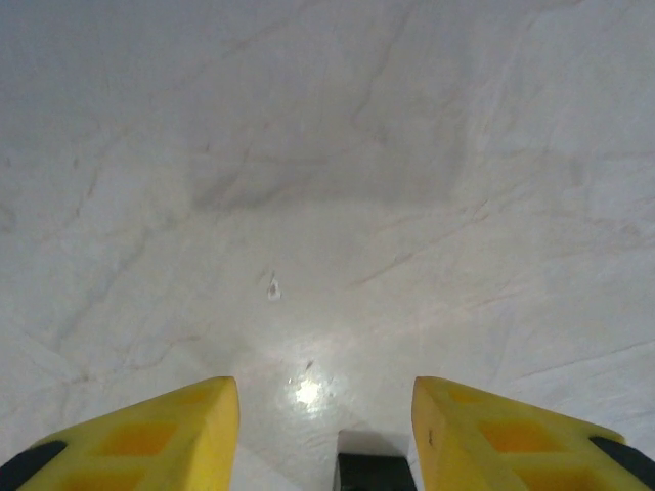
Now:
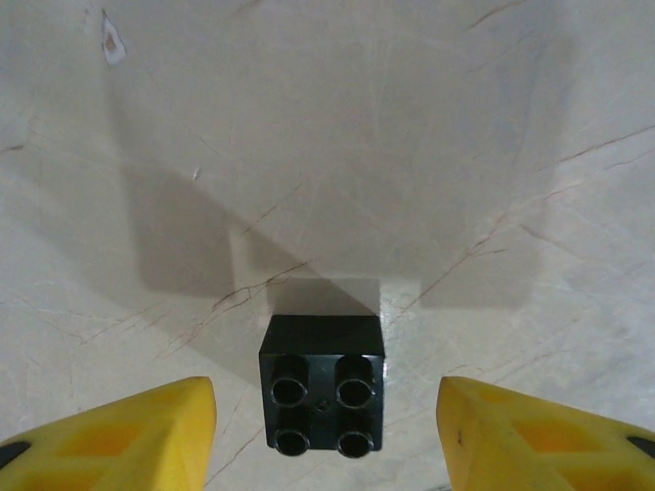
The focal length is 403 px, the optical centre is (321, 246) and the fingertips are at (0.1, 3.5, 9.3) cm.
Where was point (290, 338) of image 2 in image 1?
[354, 473]
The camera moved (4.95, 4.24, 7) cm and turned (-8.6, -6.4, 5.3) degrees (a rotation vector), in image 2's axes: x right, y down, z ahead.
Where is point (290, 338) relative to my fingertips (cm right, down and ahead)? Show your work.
Match in image 1: (354, 473)
Lens distortion: small
Corrected for the turn = (354, 473) rotated by (8.6, 6.4, -5.3) degrees = (413, 396)
Shift in x = 413 − 290 = 123 px
Pixels from centre = 413 − 321 = 92 px
Depth = (focal length × move right − pixels from centre × move ahead) / shift = (403 × 4.95 − 92 × 7) / 123 = (1994.85 − 644) / 123 = 1350.85 / 123 = 11.0 cm
Right of the camera = (x − centre x) × depth / focal length = (290 − 321) × 11.0 / 403 = -0.8 cm
Down from the camera = (y − centre y) × depth / focal length = (338 − 246) × 11.0 / 403 = 2.5 cm
Offset = (right, down, depth) − fingertips = (-0.8, 2.5, 11.0) − (0.1, 3.5, 9.3) = (-0.9, -1.0, 1.7) cm
Between the fingers? no
